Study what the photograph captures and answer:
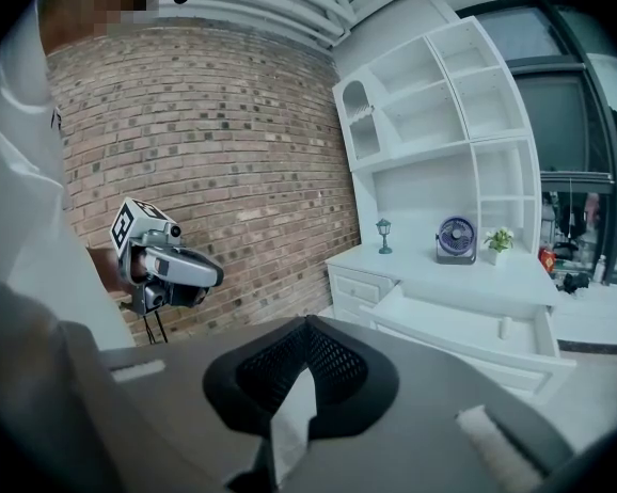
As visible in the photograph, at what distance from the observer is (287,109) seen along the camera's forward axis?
823mm

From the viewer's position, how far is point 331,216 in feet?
3.674

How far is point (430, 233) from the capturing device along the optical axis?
0.957 metres

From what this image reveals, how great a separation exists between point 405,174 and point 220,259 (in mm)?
1266

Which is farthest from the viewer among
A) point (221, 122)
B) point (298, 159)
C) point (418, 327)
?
point (298, 159)

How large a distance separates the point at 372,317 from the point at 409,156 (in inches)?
33.15

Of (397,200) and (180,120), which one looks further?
(397,200)

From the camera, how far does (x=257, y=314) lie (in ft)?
2.747

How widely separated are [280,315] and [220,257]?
490 mm

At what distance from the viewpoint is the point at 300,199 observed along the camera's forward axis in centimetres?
94.8

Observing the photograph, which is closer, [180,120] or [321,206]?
[180,120]

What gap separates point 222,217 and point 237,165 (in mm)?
266

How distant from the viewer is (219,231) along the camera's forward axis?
690mm

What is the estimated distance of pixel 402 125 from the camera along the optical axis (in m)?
0.825

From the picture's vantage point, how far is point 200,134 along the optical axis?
1.891 ft

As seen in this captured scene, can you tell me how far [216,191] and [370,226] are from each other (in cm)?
101.7

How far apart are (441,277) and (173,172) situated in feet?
3.815

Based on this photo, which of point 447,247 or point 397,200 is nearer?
point 447,247

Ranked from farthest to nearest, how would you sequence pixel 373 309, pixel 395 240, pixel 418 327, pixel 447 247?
pixel 395 240, pixel 447 247, pixel 373 309, pixel 418 327

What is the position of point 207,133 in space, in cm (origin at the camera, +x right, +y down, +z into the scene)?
(-48.3, -53.4, 59.5)

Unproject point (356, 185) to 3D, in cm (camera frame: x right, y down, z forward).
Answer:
(32.7, -42.2, 103.9)

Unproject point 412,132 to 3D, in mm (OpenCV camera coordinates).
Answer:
(683, -740, 807)

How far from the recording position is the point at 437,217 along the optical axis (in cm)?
89.6
